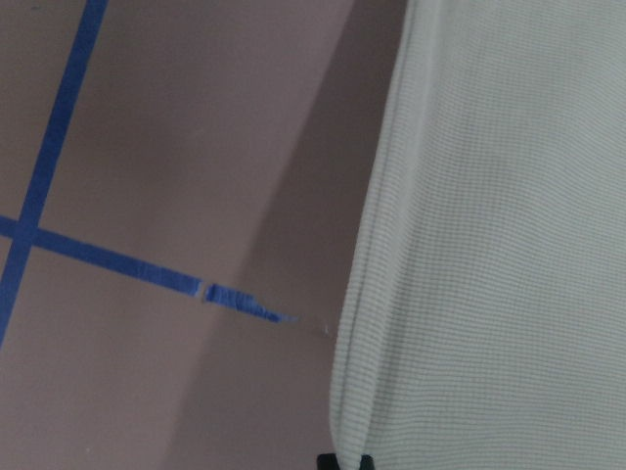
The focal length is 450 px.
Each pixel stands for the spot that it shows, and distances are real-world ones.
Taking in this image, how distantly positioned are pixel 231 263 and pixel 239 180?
1.75 inches

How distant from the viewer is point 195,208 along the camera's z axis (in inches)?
9.49

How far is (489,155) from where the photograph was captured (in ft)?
0.657

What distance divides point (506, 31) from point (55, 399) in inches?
11.23

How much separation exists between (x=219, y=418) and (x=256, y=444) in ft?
0.080

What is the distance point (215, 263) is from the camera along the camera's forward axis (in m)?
0.241

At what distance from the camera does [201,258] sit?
0.241 m

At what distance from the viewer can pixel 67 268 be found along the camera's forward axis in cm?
22.9

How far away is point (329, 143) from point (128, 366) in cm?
15.5

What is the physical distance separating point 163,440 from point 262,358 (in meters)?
0.065

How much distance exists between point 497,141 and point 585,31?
0.081 meters

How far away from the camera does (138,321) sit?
0.760 ft

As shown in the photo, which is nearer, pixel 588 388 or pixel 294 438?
pixel 588 388

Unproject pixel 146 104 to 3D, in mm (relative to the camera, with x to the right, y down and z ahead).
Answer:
(-87, -69, 235)

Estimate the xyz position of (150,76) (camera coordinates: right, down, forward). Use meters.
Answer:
(-0.084, -0.083, 0.234)

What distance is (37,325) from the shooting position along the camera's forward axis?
0.749 ft

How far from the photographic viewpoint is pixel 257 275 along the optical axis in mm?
244

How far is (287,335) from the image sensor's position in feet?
0.796

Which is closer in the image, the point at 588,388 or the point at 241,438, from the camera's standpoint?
the point at 588,388

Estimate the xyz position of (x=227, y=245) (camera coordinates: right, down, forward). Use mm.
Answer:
(-46, 4, 244)
